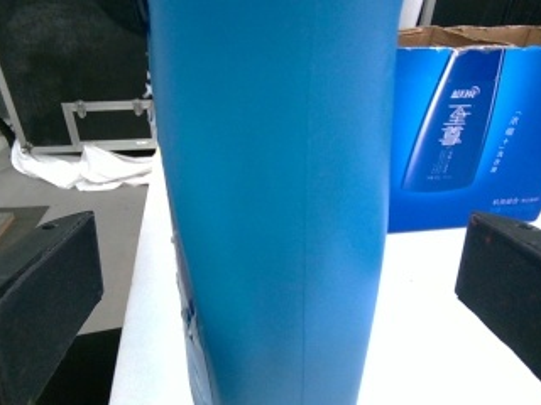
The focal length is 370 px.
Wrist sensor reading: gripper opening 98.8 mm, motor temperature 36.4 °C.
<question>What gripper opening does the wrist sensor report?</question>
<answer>The reported gripper opening is 98.8 mm.</answer>
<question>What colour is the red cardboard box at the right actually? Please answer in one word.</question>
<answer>Blue</answer>
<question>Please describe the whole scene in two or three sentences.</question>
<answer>A smooth blue object stands on a white surface and fills the centre of the view, with a dark gripper jaw on either side. Behind it to the right is an open blue cardboard box with white printed characters. On the left, a white cloth lies on the grey floor near a metal frame and a dark backdrop.</answer>
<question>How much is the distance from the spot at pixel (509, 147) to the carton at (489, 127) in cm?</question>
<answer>3.2</answer>
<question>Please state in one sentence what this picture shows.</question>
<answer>The picture shows a large, smooth blue object standing on a white surface between two dark gripper jaws, with an open printed box behind it.</answer>
